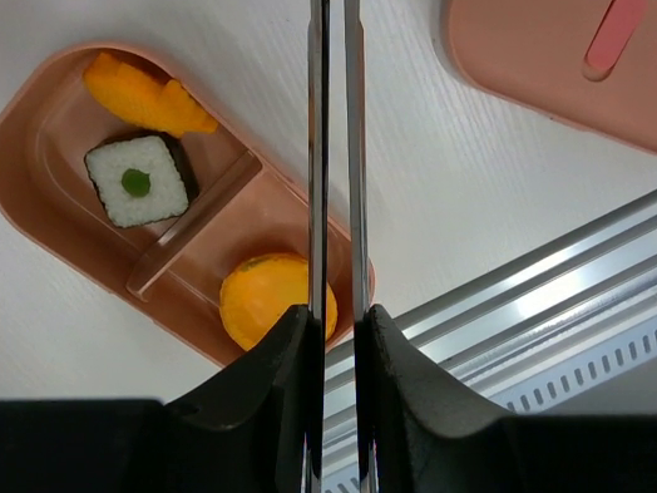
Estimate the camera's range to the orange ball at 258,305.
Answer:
26.7 cm.
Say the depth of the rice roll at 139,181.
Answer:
23.5 cm.
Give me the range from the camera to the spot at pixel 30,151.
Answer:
23.8 cm.
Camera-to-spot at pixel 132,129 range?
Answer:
24.5 cm.
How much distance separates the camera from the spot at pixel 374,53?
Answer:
25.1 cm.
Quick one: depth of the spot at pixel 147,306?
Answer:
25.0 cm.
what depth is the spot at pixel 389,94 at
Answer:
26.1 cm.
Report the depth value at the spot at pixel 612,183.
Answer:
30.3 cm.
